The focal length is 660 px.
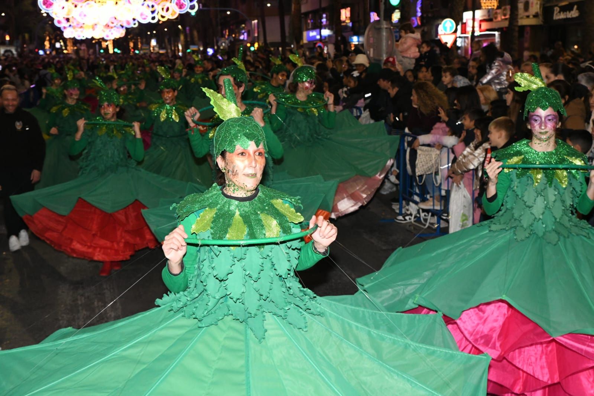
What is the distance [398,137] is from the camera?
32.0 feet

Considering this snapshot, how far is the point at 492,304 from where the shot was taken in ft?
15.2

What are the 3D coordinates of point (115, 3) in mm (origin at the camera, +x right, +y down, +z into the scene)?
(-7468, -8011, 27359)

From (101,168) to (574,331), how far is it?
5758mm

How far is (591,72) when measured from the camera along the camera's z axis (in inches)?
380

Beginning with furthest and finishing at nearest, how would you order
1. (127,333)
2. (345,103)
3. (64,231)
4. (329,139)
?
1. (345,103)
2. (329,139)
3. (64,231)
4. (127,333)

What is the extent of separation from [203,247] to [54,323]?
3.94 m

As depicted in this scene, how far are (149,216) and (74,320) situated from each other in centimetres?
130

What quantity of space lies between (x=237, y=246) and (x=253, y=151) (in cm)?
52

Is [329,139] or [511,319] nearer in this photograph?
[511,319]

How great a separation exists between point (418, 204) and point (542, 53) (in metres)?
9.51

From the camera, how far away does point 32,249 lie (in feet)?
30.4

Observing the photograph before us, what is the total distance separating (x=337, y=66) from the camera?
16828mm

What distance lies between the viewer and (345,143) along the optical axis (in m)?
9.70

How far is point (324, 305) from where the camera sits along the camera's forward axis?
3668mm

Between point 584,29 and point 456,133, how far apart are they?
561 inches

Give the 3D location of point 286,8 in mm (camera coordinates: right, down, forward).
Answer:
(-1137, -20697, 72625)

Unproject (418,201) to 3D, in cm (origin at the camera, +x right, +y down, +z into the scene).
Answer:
(181, 6, 992)

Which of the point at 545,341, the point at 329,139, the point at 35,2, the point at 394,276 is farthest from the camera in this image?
the point at 35,2

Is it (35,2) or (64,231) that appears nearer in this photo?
(64,231)

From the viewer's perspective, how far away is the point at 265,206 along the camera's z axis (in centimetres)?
365

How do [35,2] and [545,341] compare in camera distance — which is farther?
[35,2]

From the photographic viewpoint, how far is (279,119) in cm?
879
